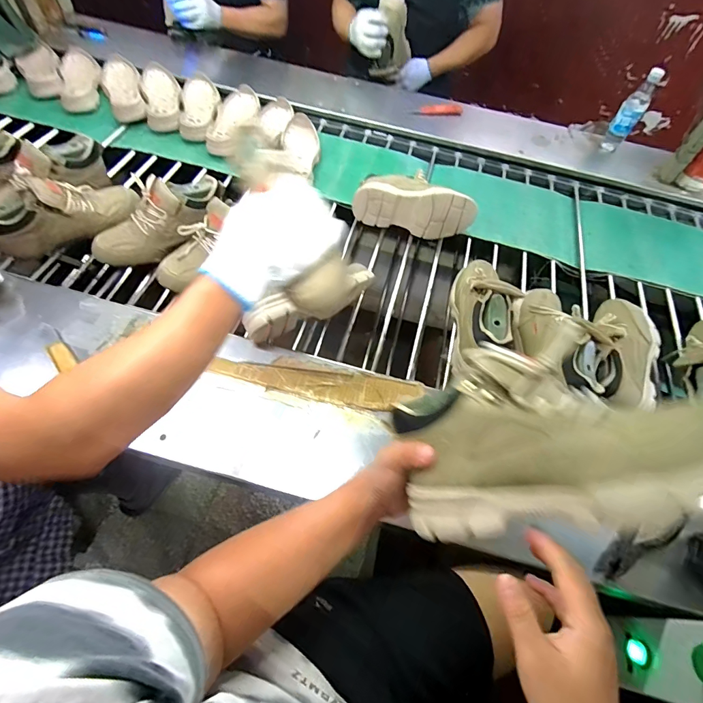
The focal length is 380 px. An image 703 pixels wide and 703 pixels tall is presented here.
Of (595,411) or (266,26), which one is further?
(266,26)

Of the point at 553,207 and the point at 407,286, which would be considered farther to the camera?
the point at 407,286

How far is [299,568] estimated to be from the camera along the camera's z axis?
15.43 inches

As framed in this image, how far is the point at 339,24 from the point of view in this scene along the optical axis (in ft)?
4.723

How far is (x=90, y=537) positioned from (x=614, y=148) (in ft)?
6.833

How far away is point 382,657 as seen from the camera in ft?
1.443

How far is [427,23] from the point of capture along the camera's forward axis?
150.6cm

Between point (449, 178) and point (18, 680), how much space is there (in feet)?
4.132

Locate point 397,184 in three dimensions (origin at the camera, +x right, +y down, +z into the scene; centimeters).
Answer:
(11.6, -41.9, 96.4)

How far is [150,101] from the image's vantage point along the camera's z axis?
1148mm

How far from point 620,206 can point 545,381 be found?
3.846ft

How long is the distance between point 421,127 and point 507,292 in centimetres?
95.0

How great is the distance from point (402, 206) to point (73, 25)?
55.98 inches

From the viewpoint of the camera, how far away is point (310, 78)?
1.431m

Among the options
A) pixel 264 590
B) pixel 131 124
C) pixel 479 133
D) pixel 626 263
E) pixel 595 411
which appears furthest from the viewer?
pixel 479 133

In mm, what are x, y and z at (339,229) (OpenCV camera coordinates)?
(-14, -151, 474)

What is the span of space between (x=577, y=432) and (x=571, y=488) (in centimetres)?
4.4

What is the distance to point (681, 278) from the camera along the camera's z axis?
99.2 centimetres

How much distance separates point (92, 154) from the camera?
887 millimetres

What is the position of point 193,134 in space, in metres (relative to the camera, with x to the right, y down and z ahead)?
(-0.454, -0.623, 1.107)

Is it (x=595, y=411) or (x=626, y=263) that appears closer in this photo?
(x=595, y=411)

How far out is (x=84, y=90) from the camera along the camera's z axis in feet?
3.869

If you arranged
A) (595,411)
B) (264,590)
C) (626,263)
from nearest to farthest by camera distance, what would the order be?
(595,411), (264,590), (626,263)
